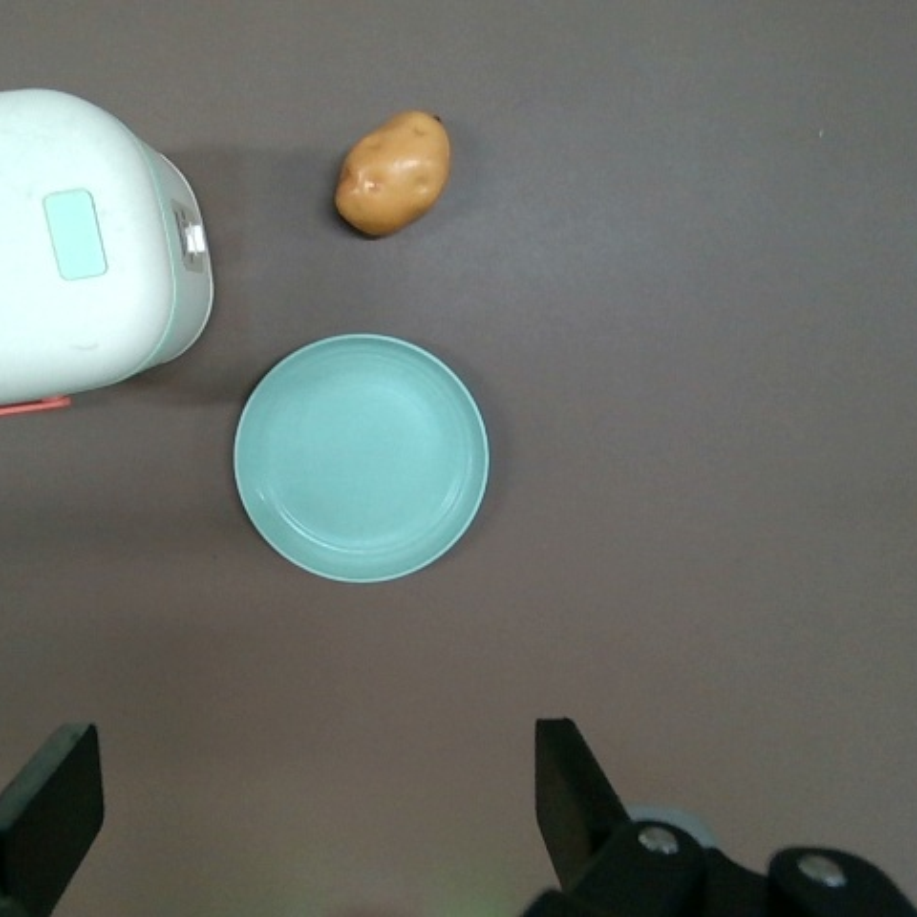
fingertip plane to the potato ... 37 centimeters
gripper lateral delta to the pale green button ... left: 15 centimeters
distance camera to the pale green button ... 38 centimeters
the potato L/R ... right
